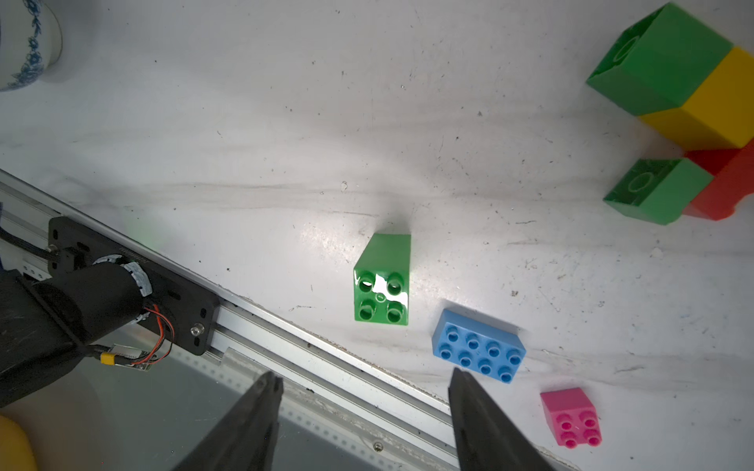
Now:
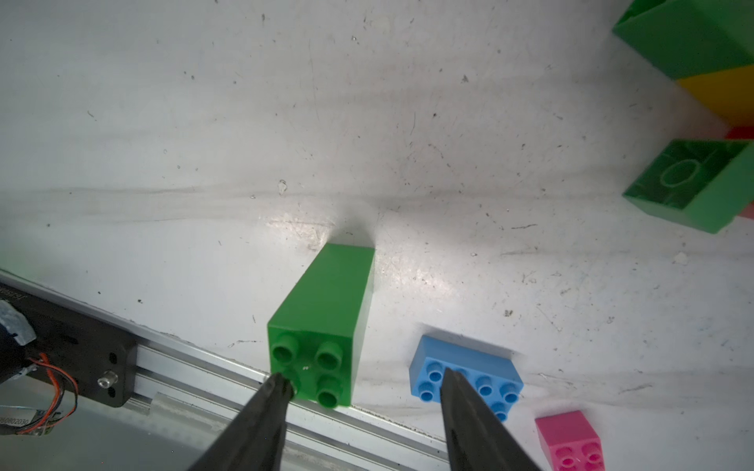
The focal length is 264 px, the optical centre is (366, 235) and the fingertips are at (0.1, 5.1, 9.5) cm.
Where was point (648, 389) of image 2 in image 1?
[640, 370]
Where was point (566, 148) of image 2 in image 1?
[556, 163]
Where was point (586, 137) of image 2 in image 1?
[571, 155]
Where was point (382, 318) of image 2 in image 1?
[412, 292]
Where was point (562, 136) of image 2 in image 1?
[552, 154]
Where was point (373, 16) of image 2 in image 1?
[416, 72]
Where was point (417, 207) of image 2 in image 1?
[442, 204]
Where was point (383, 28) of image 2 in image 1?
[422, 80]
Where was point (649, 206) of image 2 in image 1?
[622, 207]
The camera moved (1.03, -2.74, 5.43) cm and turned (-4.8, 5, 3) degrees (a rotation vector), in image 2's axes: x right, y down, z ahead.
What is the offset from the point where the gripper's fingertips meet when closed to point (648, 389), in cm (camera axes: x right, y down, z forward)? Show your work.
In image 1: (640, 370)
Lens distortion: small
With the camera's turn undone = (640, 370) rotated by (4.8, -5, -3) degrees = (593, 322)
Shift in y = 322 - 389 = -67 px
Pixels from centre = 322 - 235 = 87 px
Depth = (focal length * move down - pixels from centre * move ahead) / shift = (264 * (-2.74) - 87 * 5.43) / (-67) = (-723.36 - 472.41) / (-67) = -1195.77 / (-67) = 17.8 cm
Right of the camera: about 19.1 cm
Down from the camera: about 9.6 cm
Offset = (right, down, depth) - fingertips = (19.1, 9.6, 17.8) - (0.1, 5.1, 9.5) = (19.0, 4.5, 8.3) cm
Between the fingers? no
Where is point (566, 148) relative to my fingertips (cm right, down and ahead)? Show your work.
In image 1: (556, 163)
Lens distortion: small
With the camera's turn undone = (556, 163) rotated by (4.8, -5, -3) degrees = (523, 134)
Shift in x = 523 - 566 = -43 px
Pixels from centre = 523 - 366 = 157 px
Depth = (focal length * move right - pixels from centre * move ahead) / shift = (264 * 1.03 - 157 * 5.43) / (-43) = (271.92 - 852.51) / (-43) = -580.59 / (-43) = 13.5 cm
Right of the camera: about 10.3 cm
Down from the camera: about -4.2 cm
Offset = (right, down, depth) - fingertips = (10.3, -4.2, 13.5) - (0.1, 5.1, 9.5) = (10.2, -9.3, 4.0) cm
Between the fingers? no
